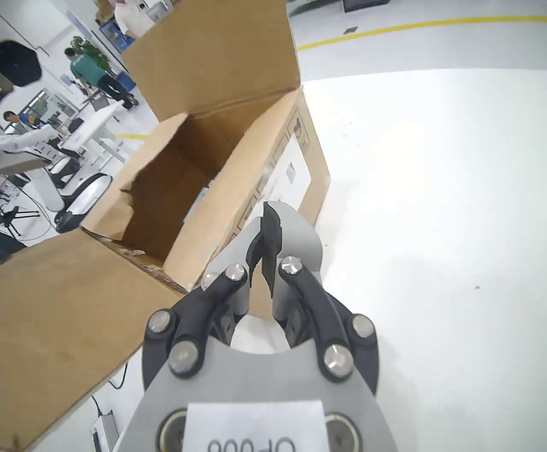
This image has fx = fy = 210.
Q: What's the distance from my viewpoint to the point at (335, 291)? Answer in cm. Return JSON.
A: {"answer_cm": 25}
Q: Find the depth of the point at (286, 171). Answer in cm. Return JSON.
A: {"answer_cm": 22}
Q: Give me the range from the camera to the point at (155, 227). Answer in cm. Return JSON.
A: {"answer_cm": 37}
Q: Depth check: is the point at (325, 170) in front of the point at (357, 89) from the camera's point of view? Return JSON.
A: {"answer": true}
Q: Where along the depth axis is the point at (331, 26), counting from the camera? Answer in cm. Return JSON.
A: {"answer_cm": 209}
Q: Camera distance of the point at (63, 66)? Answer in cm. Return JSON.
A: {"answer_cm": 477}
